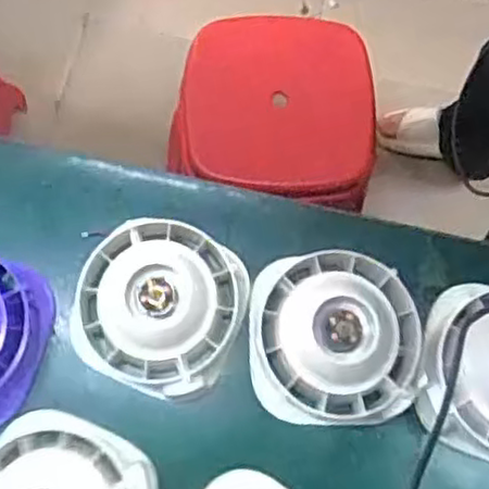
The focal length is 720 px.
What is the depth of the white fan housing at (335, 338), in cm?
58.9
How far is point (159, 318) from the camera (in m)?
0.566
